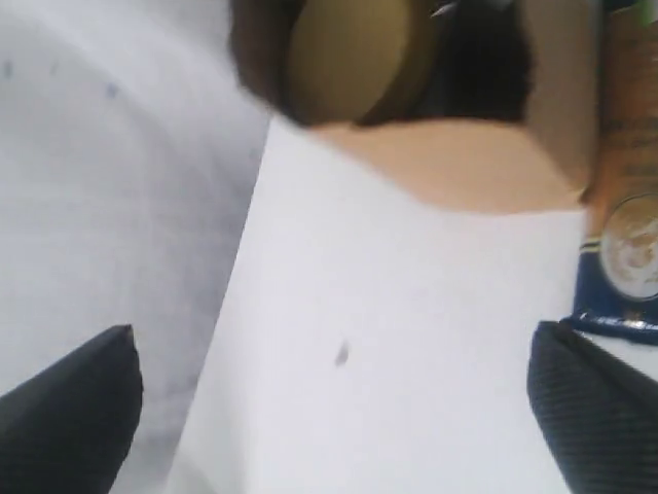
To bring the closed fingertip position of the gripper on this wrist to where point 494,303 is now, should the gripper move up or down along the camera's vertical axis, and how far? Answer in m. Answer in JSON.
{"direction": "down", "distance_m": 0.037}

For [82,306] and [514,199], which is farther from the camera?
[82,306]

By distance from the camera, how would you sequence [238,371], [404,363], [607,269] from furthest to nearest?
[238,371] > [404,363] > [607,269]

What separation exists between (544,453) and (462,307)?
13.0 cm

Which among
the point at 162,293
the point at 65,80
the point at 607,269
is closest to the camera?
the point at 607,269

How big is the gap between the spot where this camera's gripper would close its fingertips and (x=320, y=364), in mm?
447

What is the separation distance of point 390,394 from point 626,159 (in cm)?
29.2

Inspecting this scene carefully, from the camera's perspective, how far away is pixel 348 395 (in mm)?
524

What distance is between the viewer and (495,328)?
443mm

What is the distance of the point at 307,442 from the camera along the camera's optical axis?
54.8 cm

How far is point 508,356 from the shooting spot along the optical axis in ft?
1.419

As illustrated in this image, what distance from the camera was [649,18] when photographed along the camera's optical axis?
1.186ft

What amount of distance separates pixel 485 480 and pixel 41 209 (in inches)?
20.40

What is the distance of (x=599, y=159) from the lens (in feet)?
1.241

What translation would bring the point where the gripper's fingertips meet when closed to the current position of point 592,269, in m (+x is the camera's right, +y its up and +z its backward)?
(0.200, -0.002, -0.269)

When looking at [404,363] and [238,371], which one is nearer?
[404,363]

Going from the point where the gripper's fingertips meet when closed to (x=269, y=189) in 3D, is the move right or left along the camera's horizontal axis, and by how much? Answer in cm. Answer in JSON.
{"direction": "left", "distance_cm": 7.3}

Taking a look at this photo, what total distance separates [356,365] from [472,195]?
0.741 feet

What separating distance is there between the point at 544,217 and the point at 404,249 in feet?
0.437

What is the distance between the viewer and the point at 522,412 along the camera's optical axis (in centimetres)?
42.0

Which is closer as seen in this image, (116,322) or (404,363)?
(404,363)

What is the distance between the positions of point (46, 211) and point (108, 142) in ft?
0.335

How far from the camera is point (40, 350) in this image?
598 mm

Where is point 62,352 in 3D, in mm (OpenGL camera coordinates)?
(-321, -155, -620)

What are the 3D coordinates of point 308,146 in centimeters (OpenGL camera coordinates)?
(-2.2, 9.1, -59.5)

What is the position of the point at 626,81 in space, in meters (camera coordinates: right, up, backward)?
(0.216, 0.103, -0.369)

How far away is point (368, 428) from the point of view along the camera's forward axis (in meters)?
0.505
